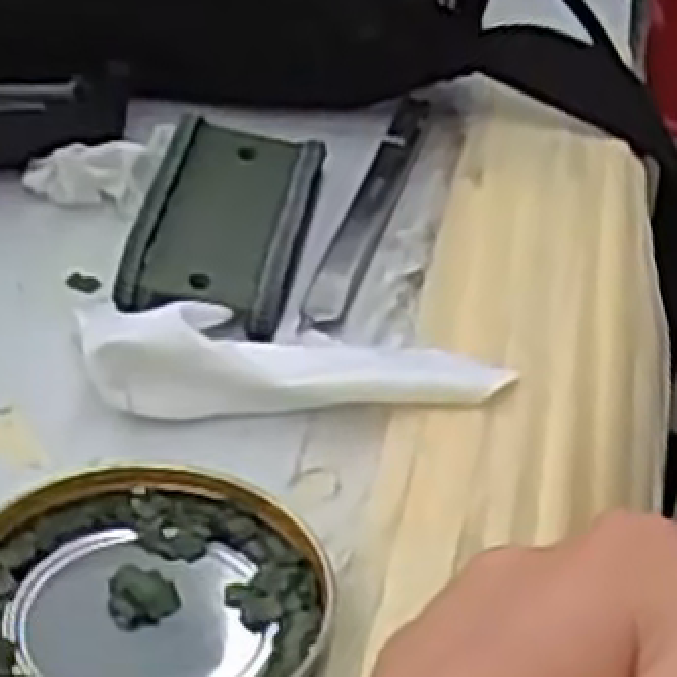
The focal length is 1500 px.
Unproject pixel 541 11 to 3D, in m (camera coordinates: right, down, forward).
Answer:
(0.067, -0.108, 0.507)

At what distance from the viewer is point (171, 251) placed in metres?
0.403

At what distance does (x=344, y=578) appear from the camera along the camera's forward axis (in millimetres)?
330

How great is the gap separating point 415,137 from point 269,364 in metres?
0.144

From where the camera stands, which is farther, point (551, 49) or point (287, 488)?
point (551, 49)

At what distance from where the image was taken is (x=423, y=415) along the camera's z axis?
36.8 centimetres

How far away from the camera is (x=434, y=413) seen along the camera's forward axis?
1.213ft

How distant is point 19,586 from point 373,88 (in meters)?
0.245

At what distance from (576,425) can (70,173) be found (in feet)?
0.556

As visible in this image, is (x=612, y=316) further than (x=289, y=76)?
No

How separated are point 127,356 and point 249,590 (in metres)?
0.071

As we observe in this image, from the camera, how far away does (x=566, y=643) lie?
0.490ft

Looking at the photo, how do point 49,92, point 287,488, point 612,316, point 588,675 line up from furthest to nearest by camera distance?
point 49,92 → point 612,316 → point 287,488 → point 588,675

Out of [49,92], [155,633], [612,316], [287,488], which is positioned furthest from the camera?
[49,92]

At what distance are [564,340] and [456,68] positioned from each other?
0.133 m

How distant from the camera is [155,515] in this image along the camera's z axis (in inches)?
13.38

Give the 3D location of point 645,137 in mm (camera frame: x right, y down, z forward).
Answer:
(104, -68, 517)

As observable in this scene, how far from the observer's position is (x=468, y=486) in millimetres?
352

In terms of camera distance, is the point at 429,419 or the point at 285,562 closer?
the point at 285,562

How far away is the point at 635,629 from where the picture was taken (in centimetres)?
15.1

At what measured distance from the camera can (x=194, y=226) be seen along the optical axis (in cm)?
41.4

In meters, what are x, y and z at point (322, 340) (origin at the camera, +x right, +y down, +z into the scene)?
(-0.004, 0.001, 0.396)

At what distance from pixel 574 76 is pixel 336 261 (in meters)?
0.131
